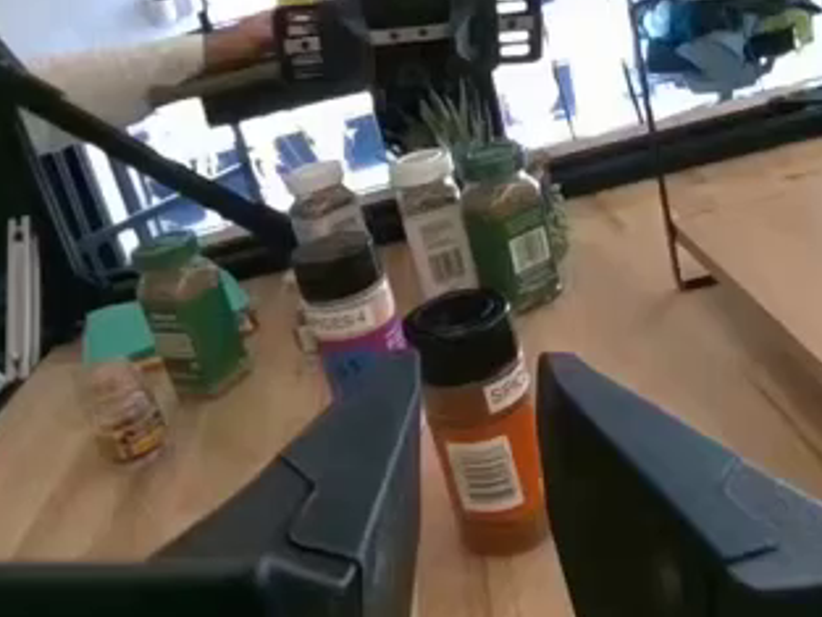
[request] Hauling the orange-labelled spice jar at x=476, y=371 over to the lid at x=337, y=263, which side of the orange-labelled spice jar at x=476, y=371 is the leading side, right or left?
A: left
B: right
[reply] A
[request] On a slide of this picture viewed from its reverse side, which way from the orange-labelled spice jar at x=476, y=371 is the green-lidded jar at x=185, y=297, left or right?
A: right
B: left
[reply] A
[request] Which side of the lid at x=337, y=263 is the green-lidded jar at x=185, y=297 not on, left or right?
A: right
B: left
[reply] A
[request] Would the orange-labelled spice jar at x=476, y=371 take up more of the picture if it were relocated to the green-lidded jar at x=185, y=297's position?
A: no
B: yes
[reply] A
